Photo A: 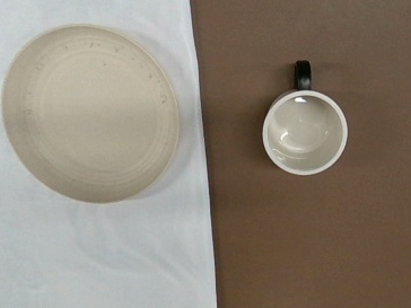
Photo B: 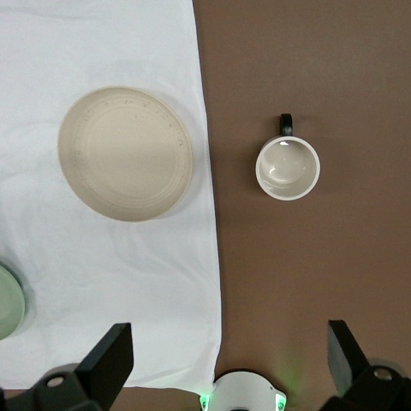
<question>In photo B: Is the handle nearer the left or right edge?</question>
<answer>right</answer>
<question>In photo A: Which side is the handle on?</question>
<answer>right</answer>
